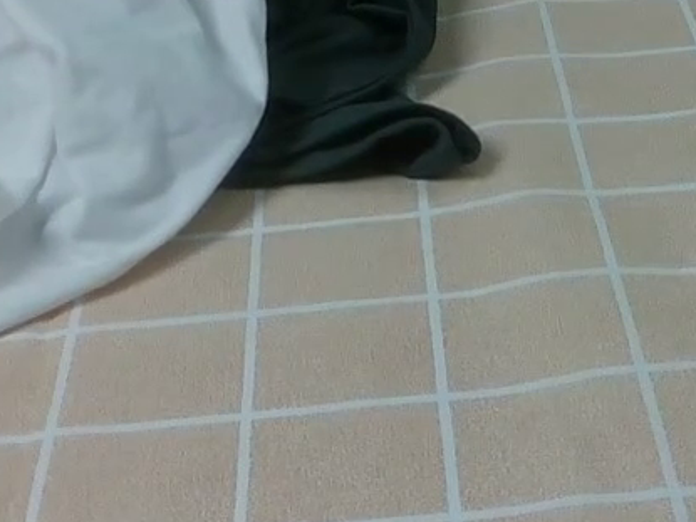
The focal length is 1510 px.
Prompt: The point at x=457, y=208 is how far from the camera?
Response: 42.2 centimeters

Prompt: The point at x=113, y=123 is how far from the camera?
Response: 42.5 centimeters

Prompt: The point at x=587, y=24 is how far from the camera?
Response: 50.0 centimeters

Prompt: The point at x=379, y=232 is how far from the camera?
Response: 41.8 centimeters

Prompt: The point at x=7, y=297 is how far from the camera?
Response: 40.4 centimeters

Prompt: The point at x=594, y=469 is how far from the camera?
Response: 33.5 centimeters

